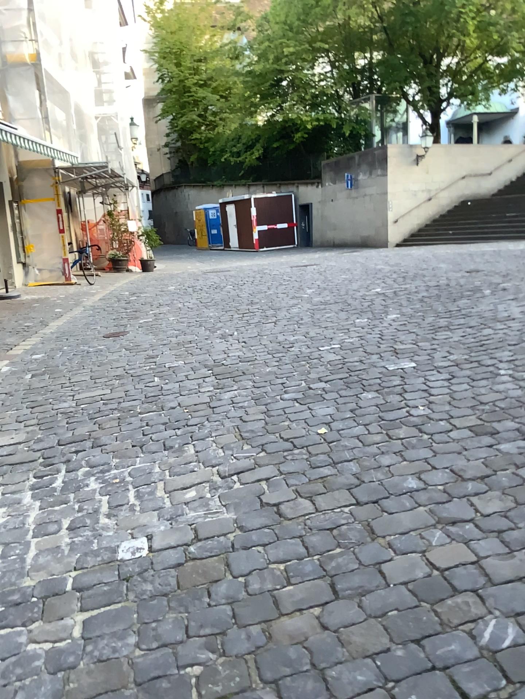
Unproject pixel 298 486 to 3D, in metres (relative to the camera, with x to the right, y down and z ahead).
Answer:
(0.17, 0.67, 2.68)

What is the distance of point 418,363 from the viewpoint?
14.1ft

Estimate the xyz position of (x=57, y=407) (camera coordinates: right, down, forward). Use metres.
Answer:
(-1.50, 0.48, 4.28)

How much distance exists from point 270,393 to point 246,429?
2.02ft

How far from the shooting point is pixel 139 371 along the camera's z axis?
195 inches

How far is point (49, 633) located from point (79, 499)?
97 cm

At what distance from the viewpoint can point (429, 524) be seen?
2.25m

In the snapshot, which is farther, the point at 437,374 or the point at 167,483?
the point at 437,374

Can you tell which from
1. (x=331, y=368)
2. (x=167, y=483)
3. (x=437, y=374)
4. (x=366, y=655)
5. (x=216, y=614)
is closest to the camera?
(x=366, y=655)

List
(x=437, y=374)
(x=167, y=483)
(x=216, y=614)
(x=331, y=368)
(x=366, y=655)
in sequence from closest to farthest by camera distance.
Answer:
1. (x=366, y=655)
2. (x=216, y=614)
3. (x=167, y=483)
4. (x=437, y=374)
5. (x=331, y=368)

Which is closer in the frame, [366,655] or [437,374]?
[366,655]

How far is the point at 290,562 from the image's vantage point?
2.13m

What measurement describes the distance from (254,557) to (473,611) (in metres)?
0.79

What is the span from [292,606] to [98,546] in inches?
36.7

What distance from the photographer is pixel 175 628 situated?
1.88m

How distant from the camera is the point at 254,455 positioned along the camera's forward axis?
3070mm

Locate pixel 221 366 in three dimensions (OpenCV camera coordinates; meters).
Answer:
(-0.33, 0.20, 4.84)

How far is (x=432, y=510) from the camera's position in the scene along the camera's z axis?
2.34 meters

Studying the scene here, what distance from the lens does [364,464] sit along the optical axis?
2.81 meters

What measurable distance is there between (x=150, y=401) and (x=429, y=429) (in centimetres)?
199

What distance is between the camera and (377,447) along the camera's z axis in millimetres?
2973

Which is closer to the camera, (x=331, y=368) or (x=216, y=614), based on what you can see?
(x=216, y=614)

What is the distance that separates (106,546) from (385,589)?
3.80 ft
